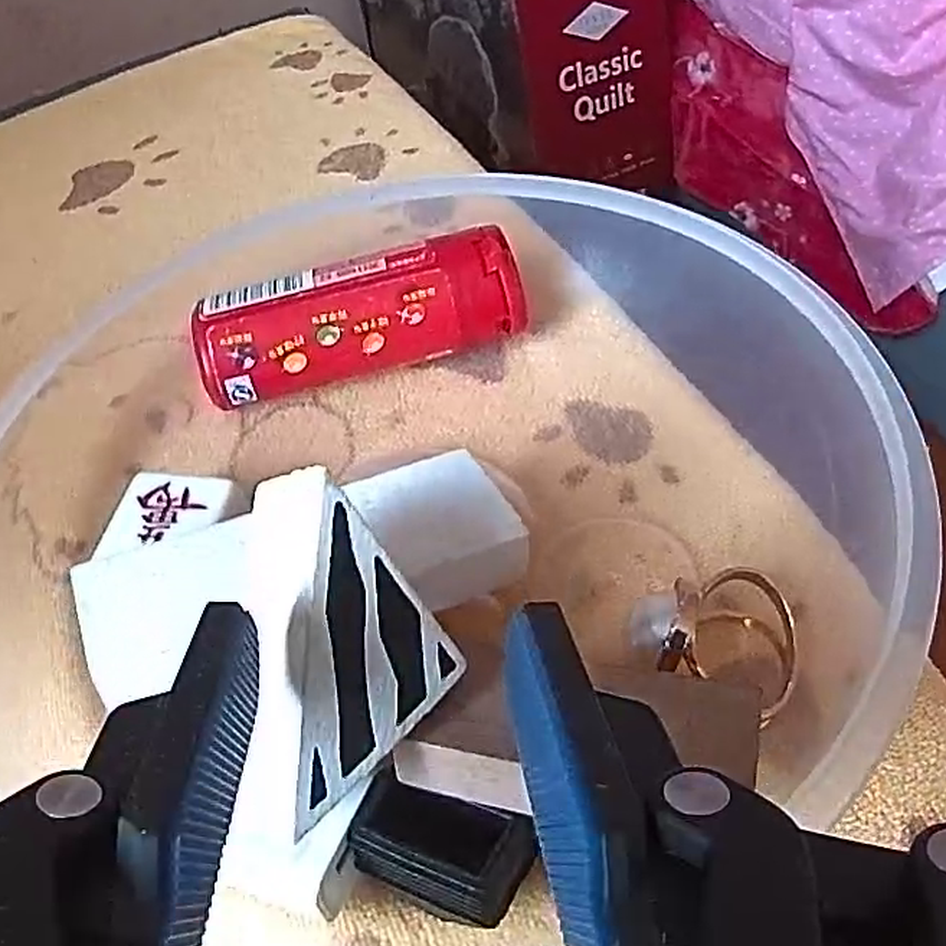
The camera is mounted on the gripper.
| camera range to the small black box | 13.1 centimetres |
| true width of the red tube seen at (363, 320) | 3.1 centimetres |
